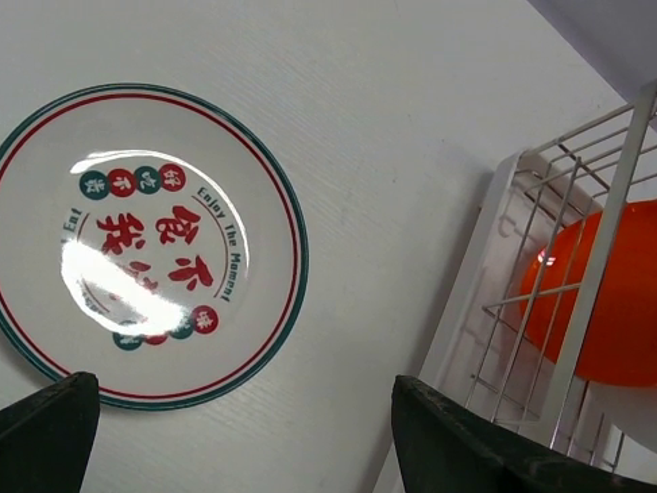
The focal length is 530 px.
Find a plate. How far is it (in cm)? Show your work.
Pixel: (140, 237)
Endpoints: (140, 85), (140, 408)
Size in the image = 408 - 85 = 323 px
Physical size ≈ 19.7 cm
Distance = focal length * physical size / size in the image = 530 * 19.7 / 323 = 32.3 cm
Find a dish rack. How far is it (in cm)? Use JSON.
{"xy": [638, 151], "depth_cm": 31.5}
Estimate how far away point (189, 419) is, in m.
0.34
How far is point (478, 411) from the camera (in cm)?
41.0
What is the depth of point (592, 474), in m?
0.08
